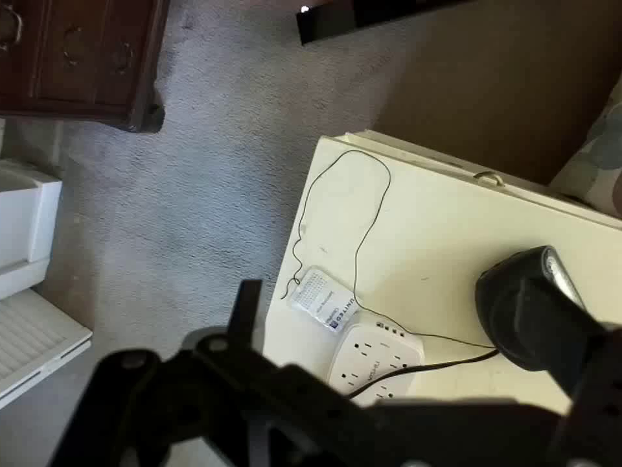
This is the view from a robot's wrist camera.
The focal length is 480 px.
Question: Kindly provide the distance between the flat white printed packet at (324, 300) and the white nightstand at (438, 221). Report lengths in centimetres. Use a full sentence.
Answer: The Euclidean distance from the flat white printed packet at (324, 300) to the white nightstand at (438, 221) measures 17.3 centimetres.

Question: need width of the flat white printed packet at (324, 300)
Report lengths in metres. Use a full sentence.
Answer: From the image, the width of the flat white printed packet at (324, 300) is estimated at 0.077 metres.

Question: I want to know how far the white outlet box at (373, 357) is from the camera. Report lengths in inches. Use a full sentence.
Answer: Measured from the camera, the white outlet box at (373, 357) is 22.8 inches away.

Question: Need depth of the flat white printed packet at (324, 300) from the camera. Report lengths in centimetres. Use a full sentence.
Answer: Measured from the camera, the flat white printed packet at (324, 300) is 61.3 centimetres away.

